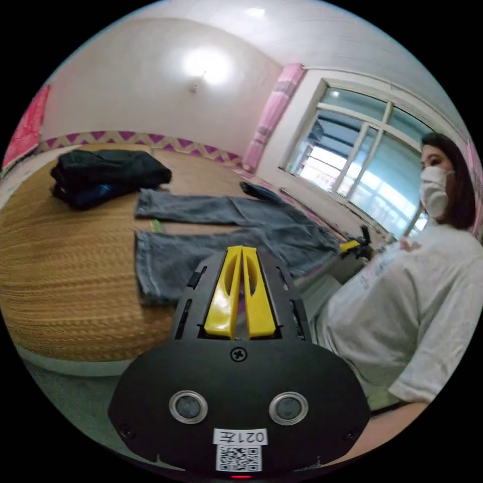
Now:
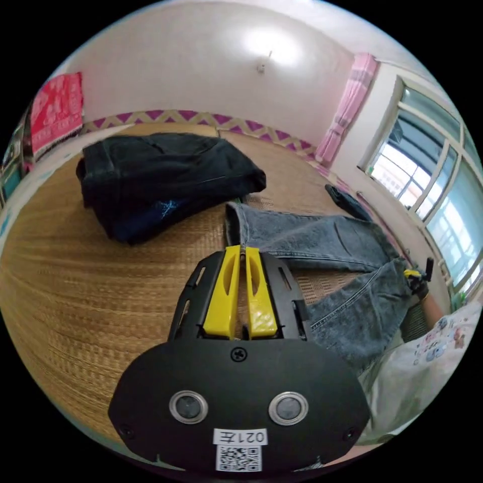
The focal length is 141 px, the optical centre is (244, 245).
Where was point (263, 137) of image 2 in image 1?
[193, 152]
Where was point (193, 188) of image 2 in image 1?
[120, 177]
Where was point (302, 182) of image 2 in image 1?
[215, 181]
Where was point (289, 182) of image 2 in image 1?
[202, 181]
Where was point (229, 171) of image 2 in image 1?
[142, 169]
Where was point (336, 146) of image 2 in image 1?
[259, 153]
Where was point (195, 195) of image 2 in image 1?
[121, 182]
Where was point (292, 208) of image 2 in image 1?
[196, 194]
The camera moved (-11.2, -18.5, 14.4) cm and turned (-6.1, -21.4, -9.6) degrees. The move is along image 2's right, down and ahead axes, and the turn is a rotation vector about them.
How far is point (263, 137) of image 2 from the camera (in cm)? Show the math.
Match in image 1: (193, 152)
Lens distortion: too large to triangulate
Depth ≈ 157.1 cm
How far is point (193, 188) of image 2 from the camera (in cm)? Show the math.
Match in image 1: (120, 177)
Lens distortion: too large to triangulate
Depth ≈ 23.3 cm
